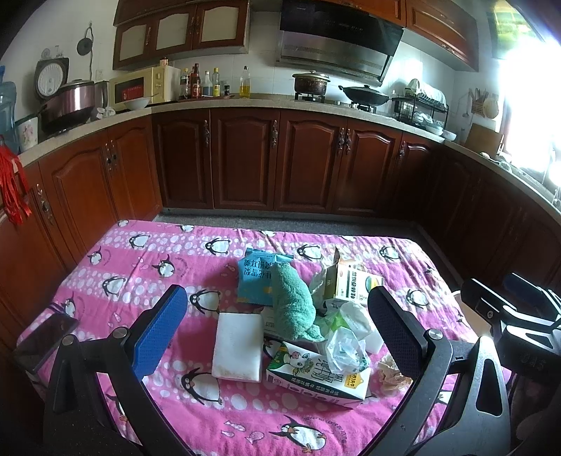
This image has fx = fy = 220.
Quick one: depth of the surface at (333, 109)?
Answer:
Its depth is about 108.2 cm.
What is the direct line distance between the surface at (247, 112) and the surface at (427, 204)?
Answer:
My estimate is 148.1 cm.
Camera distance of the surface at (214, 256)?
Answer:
Somewhere near 41.4 cm.
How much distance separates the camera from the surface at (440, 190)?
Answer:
Close to 126.1 cm.
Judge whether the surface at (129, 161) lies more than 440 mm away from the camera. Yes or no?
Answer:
yes
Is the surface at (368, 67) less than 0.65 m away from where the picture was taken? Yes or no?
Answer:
no
